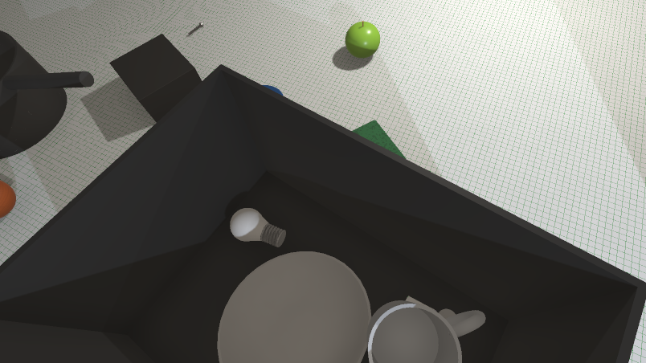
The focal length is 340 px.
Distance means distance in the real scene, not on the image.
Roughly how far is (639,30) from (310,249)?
72.8 cm

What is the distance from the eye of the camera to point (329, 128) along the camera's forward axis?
0.31 m

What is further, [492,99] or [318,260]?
[492,99]

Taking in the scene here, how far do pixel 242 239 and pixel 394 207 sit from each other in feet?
0.72

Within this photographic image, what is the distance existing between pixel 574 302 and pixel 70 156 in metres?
0.73

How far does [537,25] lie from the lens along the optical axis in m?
0.65

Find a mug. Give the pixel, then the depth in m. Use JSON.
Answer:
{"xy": [417, 340], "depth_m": 0.349}

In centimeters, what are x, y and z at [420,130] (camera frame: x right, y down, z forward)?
(16.1, -8.5, 56.1)

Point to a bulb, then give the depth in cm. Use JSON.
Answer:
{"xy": [255, 228], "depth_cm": 46.0}

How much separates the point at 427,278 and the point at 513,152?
248mm

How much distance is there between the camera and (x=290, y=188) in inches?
20.77

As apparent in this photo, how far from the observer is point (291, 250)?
0.48 metres

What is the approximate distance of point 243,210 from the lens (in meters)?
0.47

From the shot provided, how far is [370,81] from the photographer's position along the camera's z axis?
0.62 meters

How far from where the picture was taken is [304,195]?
52.0 centimetres

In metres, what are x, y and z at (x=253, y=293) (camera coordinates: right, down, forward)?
(-0.090, 0.144, 0.441)

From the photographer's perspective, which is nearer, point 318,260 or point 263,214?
point 318,260

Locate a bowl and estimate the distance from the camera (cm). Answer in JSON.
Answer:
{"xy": [295, 320], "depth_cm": 42.8}

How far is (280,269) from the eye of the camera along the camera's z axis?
1.488 feet

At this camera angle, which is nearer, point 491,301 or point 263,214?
point 491,301
